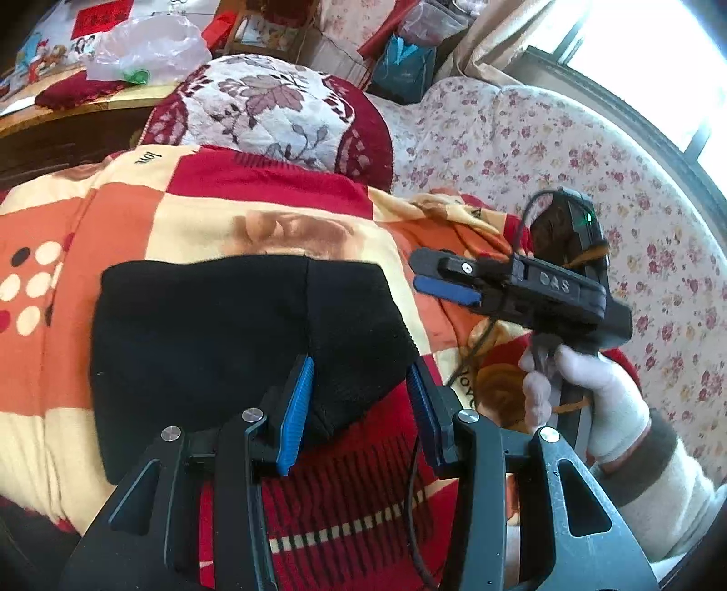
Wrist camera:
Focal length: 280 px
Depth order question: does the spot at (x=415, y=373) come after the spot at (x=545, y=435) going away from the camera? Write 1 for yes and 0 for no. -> 1
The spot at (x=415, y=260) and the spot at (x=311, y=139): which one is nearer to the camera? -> The spot at (x=415, y=260).
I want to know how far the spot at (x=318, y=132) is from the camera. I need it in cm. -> 45.6 cm.
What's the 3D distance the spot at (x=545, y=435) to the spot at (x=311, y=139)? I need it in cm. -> 53.6 cm.
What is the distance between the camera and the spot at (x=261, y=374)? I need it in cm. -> 15.7 cm.
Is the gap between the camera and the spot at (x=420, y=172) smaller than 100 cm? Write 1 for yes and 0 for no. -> 1
